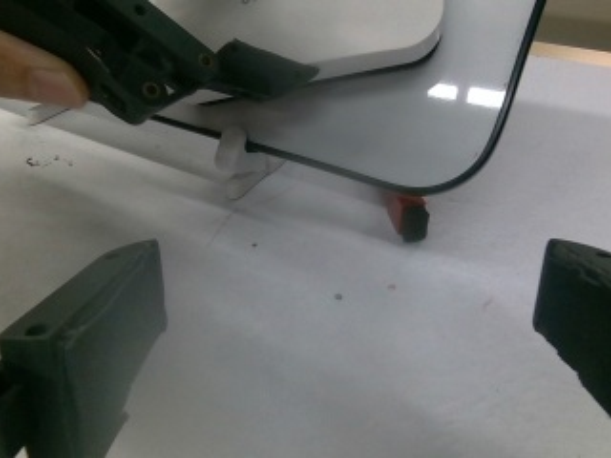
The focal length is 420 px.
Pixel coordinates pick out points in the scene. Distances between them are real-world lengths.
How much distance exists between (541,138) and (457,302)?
0.141 m

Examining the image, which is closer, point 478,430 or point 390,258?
point 478,430

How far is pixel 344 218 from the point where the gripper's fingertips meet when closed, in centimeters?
8.7

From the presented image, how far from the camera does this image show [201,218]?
20.1cm

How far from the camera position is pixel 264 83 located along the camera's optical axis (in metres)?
0.156

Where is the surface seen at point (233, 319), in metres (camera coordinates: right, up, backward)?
(-0.027, -0.035, -0.160)

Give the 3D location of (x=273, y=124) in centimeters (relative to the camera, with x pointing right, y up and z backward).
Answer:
(-1.5, 4.8, -19.3)

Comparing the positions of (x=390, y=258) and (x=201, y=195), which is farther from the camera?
(x=201, y=195)

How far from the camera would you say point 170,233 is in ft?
0.639

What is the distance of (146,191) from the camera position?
8.60 inches

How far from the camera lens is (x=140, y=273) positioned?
0.079 m

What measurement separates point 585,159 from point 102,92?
23.9 centimetres

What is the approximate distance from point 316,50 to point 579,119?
18.9 centimetres

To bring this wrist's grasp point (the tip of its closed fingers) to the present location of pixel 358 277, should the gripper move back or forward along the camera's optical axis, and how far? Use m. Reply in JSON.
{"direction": "forward", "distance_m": 0.060}

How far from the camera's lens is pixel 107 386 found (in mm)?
67

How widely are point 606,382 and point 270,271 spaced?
0.123m

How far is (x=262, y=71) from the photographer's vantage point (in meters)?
0.155

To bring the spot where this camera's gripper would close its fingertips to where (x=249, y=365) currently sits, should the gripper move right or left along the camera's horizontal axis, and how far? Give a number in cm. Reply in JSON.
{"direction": "left", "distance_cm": 3.0}

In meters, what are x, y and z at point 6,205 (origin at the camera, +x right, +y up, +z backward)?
(-0.154, 0.012, -0.215)

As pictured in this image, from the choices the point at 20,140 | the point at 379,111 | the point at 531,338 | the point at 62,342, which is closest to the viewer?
the point at 62,342

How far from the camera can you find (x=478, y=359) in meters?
0.144

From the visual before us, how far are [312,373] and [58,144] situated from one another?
217 mm

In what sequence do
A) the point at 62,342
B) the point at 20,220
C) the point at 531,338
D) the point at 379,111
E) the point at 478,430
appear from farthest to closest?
1. the point at 20,220
2. the point at 379,111
3. the point at 531,338
4. the point at 478,430
5. the point at 62,342

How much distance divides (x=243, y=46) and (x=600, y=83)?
272 mm

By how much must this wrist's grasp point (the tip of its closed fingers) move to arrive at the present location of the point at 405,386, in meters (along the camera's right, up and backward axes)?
(0.023, -0.046, -0.026)

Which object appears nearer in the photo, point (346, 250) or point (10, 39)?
point (10, 39)

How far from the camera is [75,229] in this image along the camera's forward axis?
0.199m
